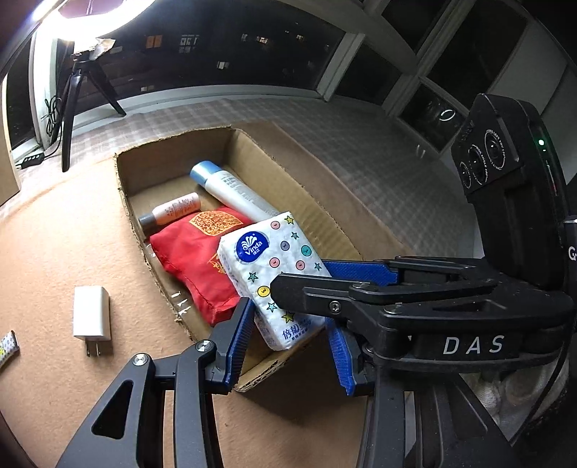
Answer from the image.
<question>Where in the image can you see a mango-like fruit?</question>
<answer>I can't tell, because I don't see any mango-like fruit.</answer>
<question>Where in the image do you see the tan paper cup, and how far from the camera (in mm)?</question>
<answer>No tan paper cup in view, so I can't say.</answer>
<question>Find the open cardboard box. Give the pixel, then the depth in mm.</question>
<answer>(252, 147), 253mm</answer>
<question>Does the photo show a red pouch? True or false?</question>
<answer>true</answer>
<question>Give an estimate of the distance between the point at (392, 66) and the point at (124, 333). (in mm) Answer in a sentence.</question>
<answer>The point at (124, 333) lies at a distance from the point at (392, 66) of about 1398mm.</answer>
